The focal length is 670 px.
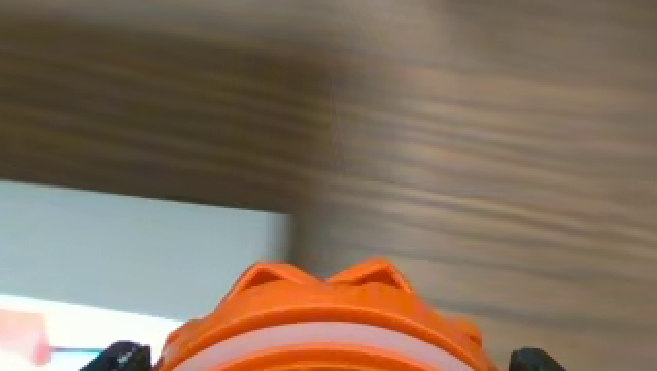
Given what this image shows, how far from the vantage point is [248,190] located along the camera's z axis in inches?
9.29

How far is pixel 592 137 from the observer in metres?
0.233

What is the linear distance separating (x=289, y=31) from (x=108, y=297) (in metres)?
0.115

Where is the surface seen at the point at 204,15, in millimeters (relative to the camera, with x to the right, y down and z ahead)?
(-42, -58, 224)

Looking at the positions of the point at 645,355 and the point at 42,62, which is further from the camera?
the point at 645,355

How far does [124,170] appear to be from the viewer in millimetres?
234

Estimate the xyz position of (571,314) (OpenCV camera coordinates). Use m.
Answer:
(0.088, 0.047, 0.245)

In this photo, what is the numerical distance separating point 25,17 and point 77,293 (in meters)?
0.121

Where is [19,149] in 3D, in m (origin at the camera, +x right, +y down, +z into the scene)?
(-0.108, -0.013, 0.232)

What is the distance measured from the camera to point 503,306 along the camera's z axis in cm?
24.5

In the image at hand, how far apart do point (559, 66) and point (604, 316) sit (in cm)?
9.2

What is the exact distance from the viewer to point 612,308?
0.245 metres

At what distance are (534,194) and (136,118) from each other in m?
0.142

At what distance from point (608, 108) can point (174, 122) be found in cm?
15.1

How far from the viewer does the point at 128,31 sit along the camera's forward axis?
22.5 centimetres

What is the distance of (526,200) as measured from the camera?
23.7cm

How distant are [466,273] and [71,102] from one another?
15.2 cm

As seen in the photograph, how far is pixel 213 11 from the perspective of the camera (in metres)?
0.224

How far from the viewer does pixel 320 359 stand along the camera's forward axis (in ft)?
0.244
